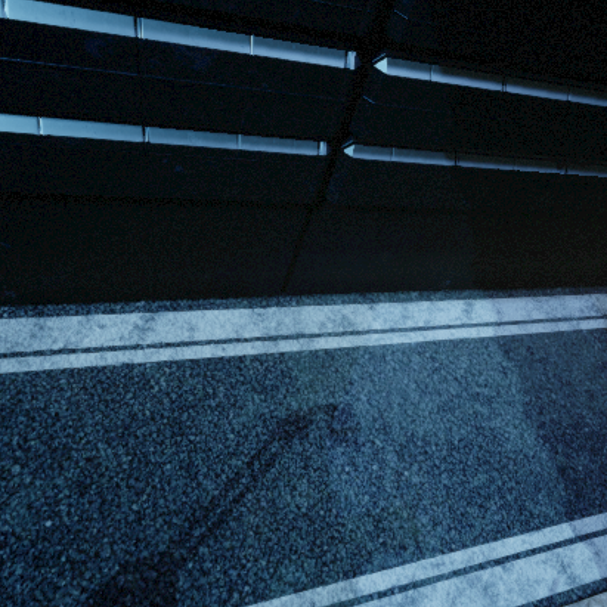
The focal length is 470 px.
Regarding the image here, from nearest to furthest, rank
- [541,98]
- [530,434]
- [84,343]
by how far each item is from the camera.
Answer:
[541,98], [84,343], [530,434]

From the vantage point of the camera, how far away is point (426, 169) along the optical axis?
475cm

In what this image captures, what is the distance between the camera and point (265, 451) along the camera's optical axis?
19.6 ft

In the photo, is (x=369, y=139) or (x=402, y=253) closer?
(x=369, y=139)

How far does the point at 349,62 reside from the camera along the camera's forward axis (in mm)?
3606

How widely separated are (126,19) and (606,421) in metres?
8.13

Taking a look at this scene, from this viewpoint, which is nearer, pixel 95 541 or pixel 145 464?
pixel 95 541

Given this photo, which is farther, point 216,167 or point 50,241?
point 50,241

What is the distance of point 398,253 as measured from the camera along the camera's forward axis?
650cm

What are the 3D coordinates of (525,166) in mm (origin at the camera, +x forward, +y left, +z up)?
(4977, -2488, 1540)

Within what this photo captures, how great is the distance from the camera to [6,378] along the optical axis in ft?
19.1

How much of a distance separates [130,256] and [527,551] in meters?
6.14

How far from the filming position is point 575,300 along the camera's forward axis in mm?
8356

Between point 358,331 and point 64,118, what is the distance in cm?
461

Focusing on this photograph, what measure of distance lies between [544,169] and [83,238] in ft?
16.9

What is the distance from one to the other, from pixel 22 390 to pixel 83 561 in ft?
6.55

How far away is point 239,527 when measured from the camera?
5505 mm

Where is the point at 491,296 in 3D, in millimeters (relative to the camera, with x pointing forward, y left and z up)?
(7977, -3313, 141)

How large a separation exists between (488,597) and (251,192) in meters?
5.42

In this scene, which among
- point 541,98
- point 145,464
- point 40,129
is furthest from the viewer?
point 145,464

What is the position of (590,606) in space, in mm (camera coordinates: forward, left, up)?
(5747, -3598, -3769)

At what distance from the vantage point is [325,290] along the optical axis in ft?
23.3

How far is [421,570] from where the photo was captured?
5621 millimetres
